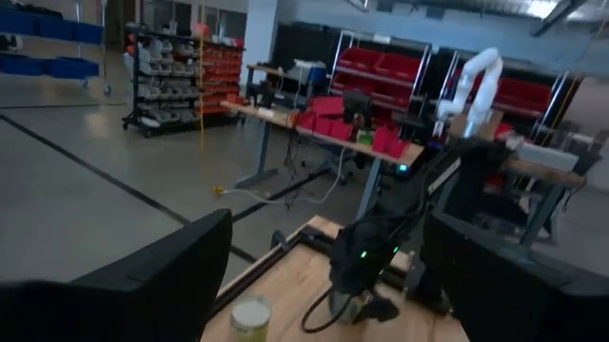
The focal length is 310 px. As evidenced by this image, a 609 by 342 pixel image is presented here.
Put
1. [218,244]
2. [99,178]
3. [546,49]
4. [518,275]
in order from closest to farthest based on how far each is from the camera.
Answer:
[518,275], [218,244], [99,178], [546,49]

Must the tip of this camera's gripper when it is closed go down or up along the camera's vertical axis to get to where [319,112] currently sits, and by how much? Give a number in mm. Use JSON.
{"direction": "up", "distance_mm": 554}

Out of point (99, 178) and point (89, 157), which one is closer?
point (99, 178)

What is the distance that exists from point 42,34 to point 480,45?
6.05m

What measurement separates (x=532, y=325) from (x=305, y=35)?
5357 millimetres

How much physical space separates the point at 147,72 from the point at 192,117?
31.75 inches

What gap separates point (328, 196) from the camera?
322.5 centimetres

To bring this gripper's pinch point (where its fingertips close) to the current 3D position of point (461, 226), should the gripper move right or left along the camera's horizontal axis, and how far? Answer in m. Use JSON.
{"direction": "right", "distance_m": 0.036}

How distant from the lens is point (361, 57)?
15.650 feet

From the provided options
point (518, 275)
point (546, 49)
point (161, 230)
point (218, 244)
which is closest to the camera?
point (518, 275)

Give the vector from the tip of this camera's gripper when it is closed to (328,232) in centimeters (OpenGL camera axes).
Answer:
(6.0, -16.6, -87.0)

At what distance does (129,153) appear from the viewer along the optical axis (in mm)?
3192

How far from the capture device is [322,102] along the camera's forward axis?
2710 millimetres

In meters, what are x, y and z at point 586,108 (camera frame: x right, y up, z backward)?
(3.608, 0.844, -3.928)

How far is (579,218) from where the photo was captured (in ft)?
11.88

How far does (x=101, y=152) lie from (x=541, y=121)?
5238mm

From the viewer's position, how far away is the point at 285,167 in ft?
12.11

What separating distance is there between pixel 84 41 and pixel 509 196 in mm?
5800

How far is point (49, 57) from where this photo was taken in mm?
4219

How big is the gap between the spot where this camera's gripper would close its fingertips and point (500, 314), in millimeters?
53

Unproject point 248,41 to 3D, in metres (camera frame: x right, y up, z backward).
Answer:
(-0.932, 2.149, -4.959)

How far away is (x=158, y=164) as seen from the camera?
3.10m

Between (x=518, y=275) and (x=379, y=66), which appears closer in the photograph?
(x=518, y=275)

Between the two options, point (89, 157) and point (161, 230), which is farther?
point (89, 157)

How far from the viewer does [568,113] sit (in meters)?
3.98

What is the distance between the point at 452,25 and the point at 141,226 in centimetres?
473.2

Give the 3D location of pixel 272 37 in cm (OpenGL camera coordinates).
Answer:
(-54.1, 218.3, -489.9)
